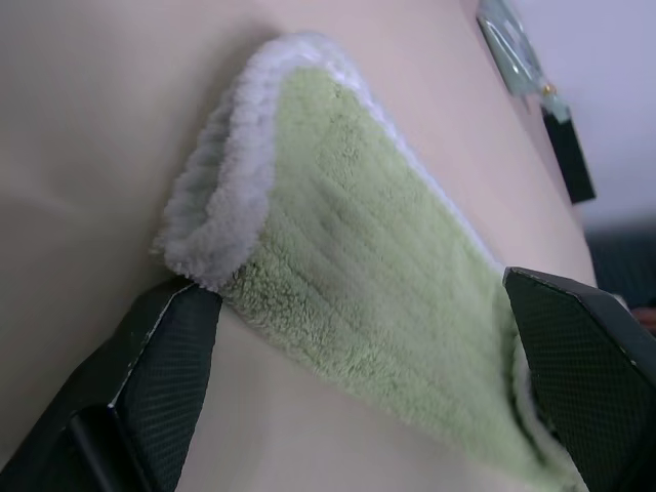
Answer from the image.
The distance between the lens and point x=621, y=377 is 6.1 centimetres.
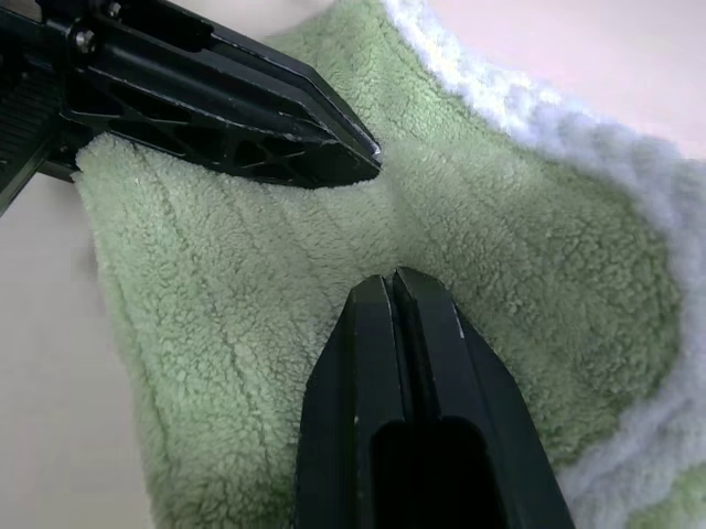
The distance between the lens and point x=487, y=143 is 10.5 centimetres.
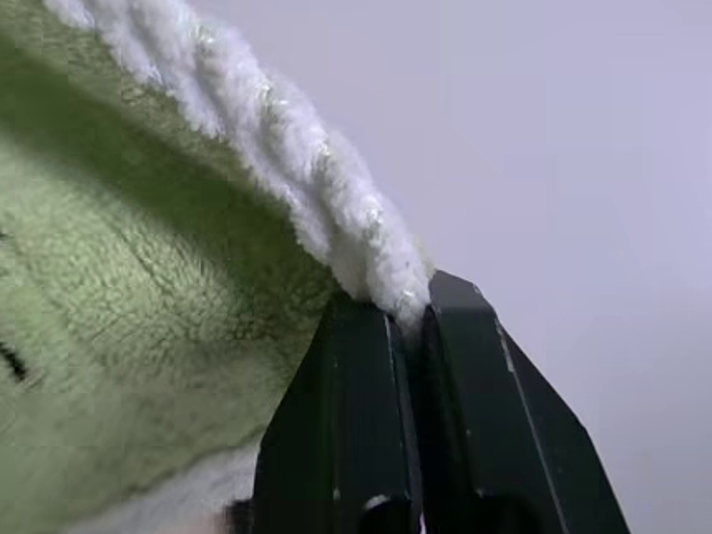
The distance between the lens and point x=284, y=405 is 6.9 centimetres.
